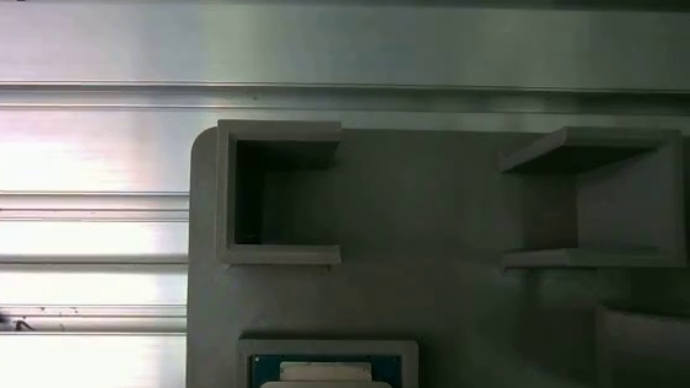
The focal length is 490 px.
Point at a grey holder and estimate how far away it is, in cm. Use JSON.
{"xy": [612, 179], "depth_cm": 15.0}
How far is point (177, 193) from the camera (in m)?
0.172
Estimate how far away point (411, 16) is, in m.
0.178
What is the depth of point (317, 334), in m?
0.165
